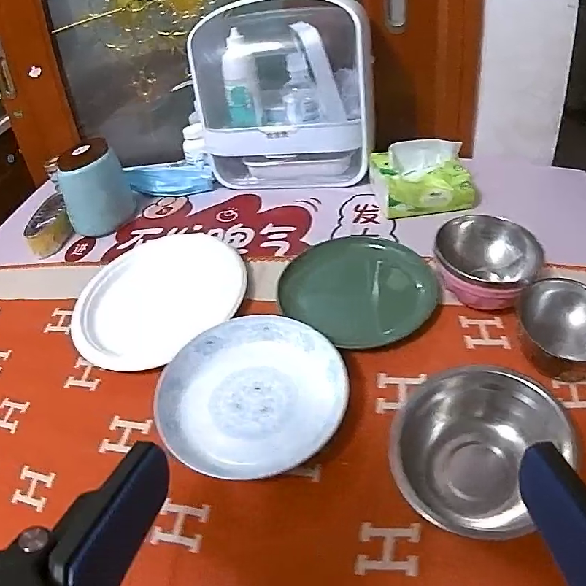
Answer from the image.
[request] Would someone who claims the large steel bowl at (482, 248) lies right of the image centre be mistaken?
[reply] no
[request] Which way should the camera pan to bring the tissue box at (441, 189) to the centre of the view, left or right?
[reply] right
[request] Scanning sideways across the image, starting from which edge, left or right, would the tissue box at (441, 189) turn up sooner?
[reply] right
